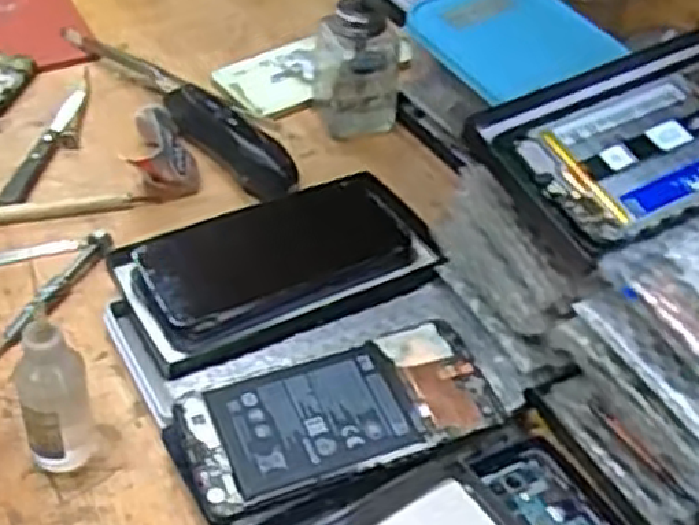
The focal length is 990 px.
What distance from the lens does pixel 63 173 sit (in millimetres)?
686

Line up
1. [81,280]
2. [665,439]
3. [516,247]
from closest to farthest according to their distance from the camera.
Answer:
[665,439]
[516,247]
[81,280]

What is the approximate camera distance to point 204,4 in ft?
2.90

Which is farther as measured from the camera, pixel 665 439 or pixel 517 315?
pixel 517 315

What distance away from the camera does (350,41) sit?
0.71 meters

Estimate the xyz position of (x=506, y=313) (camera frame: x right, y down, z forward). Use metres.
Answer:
(0.087, 0.028, 0.558)

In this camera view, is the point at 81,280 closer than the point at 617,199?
No

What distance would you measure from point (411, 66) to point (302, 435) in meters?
0.39

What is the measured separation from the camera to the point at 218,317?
0.56 metres

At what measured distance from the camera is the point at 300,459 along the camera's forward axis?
0.50 meters

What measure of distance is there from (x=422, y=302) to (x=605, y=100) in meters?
0.16

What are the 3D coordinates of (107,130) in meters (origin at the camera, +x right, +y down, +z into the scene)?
(-0.179, -0.097, 0.721)

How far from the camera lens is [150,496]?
0.51 meters

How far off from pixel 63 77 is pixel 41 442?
1.226 ft

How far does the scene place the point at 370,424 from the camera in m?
0.51

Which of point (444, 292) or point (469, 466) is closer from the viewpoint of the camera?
point (469, 466)

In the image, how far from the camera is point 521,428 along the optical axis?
1.770 feet

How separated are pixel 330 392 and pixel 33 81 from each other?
0.39 metres

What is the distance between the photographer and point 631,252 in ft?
1.50

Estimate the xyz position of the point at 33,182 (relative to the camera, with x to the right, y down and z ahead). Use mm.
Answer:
(-218, -55, 668)

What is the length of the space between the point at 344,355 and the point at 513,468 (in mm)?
104

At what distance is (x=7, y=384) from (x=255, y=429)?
0.504 feet

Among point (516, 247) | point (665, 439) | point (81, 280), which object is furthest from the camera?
point (81, 280)
